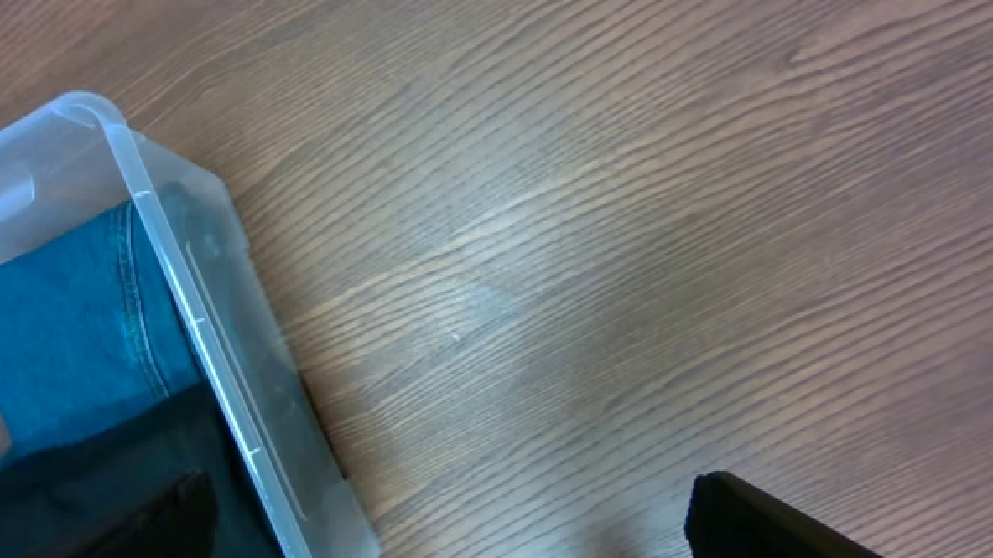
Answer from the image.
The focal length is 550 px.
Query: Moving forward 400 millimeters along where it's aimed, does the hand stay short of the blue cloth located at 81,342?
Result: Nope
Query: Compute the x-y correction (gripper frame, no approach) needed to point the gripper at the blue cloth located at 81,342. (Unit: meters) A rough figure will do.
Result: 0.26 meters to the left, then 0.11 meters down
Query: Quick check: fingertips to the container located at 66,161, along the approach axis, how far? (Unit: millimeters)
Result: 289 millimeters
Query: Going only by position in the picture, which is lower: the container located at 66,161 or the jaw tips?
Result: The jaw tips
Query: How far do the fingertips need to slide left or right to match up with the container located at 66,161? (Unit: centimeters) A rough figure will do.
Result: 26 centimeters to the left
